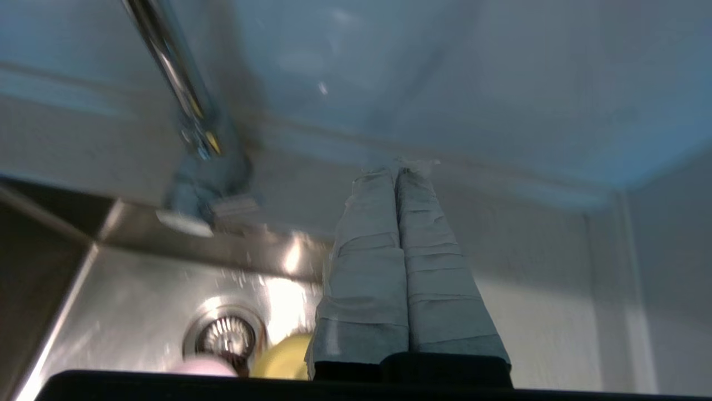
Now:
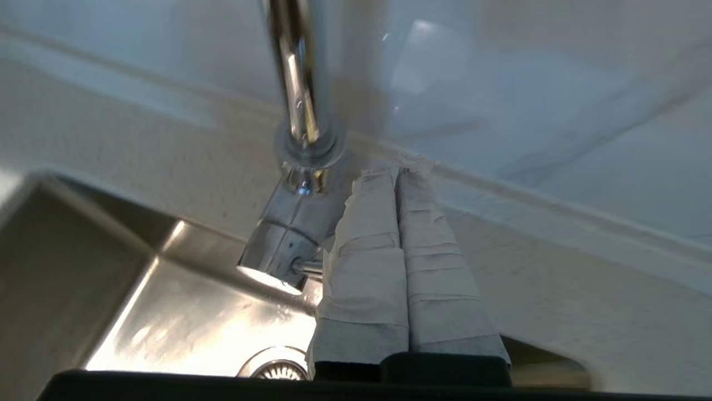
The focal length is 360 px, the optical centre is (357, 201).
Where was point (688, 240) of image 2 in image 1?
[499, 159]
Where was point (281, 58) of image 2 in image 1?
[156, 54]
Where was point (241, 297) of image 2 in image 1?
[182, 269]
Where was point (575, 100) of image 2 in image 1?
[384, 64]
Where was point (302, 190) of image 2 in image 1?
[205, 157]
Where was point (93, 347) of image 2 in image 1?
[45, 333]
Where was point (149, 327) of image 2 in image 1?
[98, 308]
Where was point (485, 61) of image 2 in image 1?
[317, 42]
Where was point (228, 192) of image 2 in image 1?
[147, 169]
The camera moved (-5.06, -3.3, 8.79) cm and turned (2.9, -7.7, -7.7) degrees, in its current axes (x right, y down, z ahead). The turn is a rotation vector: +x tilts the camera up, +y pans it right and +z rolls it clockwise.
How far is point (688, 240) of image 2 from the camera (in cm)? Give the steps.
Same point in image 1: (499, 159)
Lens distortion: small
Corrected for the turn = (499, 159) rotated by (-2.9, 7.7, 7.7) degrees = (561, 199)
Shift in x = 561 - 688 = -127 px
Pixels from centre = 561 - 357 = 204 px
Depth = (focal length * move right - pixels from centre * move ahead) / shift = (360 * (-5.06) - 204 * 8.79) / (-127) = (-1821.6 - 1793.16) / (-127) = -3614.76 / (-127) = 28.5 cm
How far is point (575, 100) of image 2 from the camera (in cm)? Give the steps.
Same point in image 1: (384, 64)
Lens distortion: small
Corrected for the turn = (384, 64) rotated by (-2.9, 7.7, 7.7) degrees = (450, 90)
Shift in x = 450 - 575 = -125 px
Pixels from centre = 450 - 357 = 93 px
Depth = (focal length * move right - pixels from centre * move ahead) / shift = (360 * (-5.06) - 93 * 8.79) / (-125) = (-1821.6 - 817.47) / (-125) = -2639.07 / (-125) = 21.1 cm
